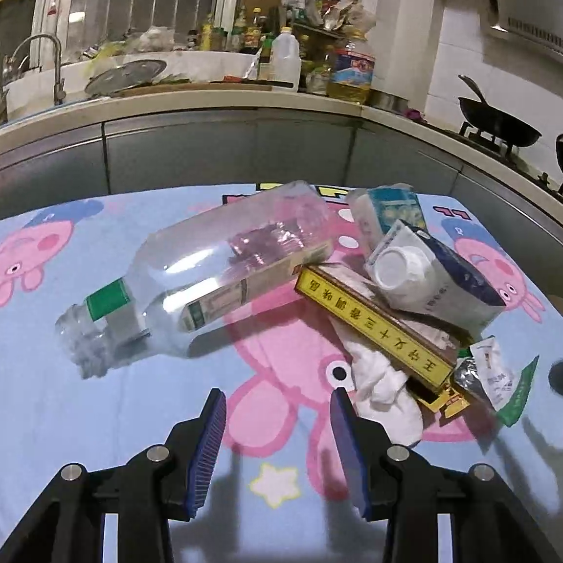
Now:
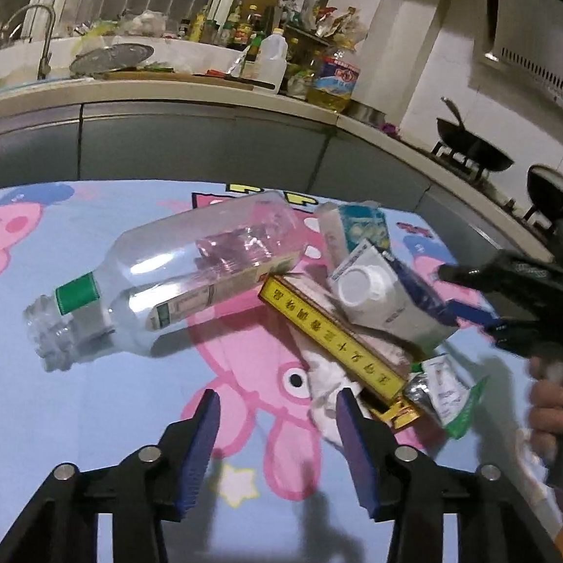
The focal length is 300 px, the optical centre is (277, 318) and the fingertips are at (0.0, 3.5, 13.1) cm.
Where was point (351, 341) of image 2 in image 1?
[393, 328]
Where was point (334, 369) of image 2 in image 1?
[378, 358]
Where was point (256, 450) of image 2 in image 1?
[299, 448]
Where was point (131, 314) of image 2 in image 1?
[166, 316]
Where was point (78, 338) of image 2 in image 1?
[112, 344]
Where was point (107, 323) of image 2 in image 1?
[142, 326]
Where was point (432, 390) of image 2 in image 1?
[481, 375]
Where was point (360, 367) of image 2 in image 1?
[404, 354]
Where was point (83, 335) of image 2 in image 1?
[118, 340]
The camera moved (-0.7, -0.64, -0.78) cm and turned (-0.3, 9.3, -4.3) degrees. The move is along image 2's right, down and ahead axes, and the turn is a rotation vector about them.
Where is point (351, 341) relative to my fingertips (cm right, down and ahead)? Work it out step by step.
Same point in image 1: (393, 328)
Lens distortion: too large to triangulate
Depth ≈ 19.4 cm
Right of the camera = (x − centre x) × depth / focal length = (351 − 277) × 19.4 / 300 = 4.8 cm
Down from the camera = (y − centre y) × depth / focal length = (341 − 318) × 19.4 / 300 = 1.5 cm
From the fingertips = (right, down, depth) − fingertips = (4.8, 1.5, 19.4) − (0.0, 3.5, 13.1) = (4.8, -2.0, 6.3) cm
Between the fingers? no
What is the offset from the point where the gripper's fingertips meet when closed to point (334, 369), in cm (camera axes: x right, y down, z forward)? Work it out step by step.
Same point in image 1: (378, 358)
Lens distortion: too large to triangulate
Depth ≈ 20.1 cm
Right of the camera ≈ 4.0 cm
Down from the camera ≈ 3.5 cm
From the fingertips = (right, down, depth) − fingertips = (4.0, 3.5, 20.1) − (0.0, 3.5, 13.1) = (4.0, 0.0, 7.0) cm
Between the fingers? no
